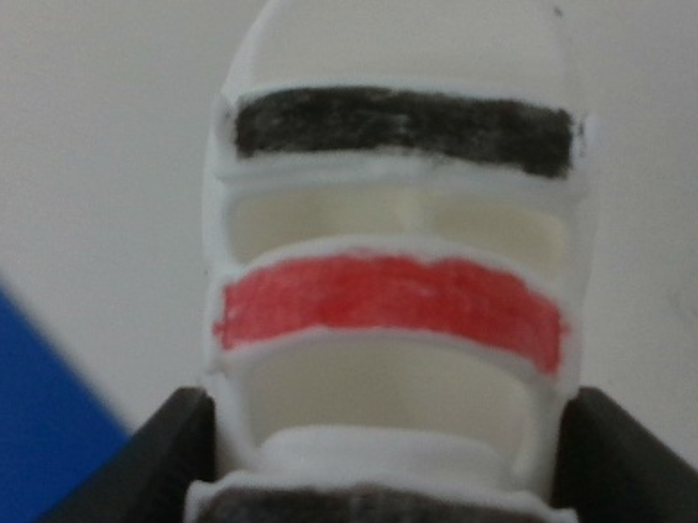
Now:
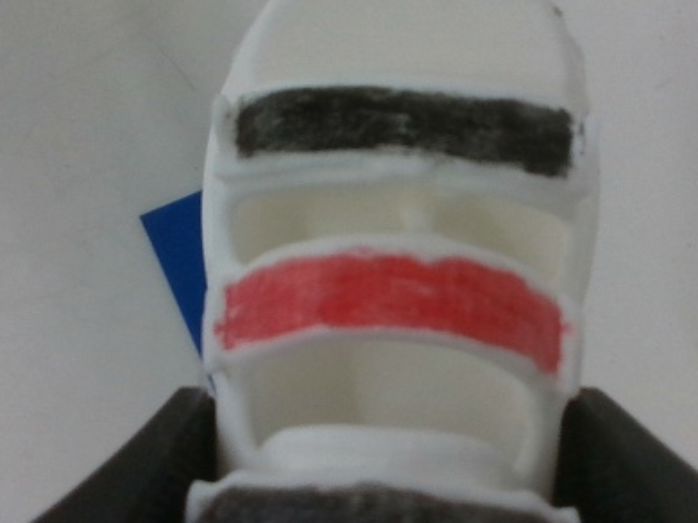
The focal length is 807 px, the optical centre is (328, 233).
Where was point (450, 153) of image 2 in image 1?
moved
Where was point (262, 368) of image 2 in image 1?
moved
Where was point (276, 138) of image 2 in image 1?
moved
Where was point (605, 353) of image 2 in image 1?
[8, 167]
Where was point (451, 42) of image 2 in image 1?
moved
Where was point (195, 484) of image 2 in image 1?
on the gripper
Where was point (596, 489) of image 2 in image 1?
on the gripper
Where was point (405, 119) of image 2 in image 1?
moved
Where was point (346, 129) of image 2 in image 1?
moved
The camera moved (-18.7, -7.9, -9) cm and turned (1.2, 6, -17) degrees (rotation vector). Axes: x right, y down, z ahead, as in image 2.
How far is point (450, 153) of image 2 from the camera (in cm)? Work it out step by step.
Match in image 1: it moved, so can't triangulate
Depth by eye ≈ 8.8 cm
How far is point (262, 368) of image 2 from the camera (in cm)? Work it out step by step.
Match in image 1: it moved, so can't triangulate
Depth by eye ≈ 8.7 cm
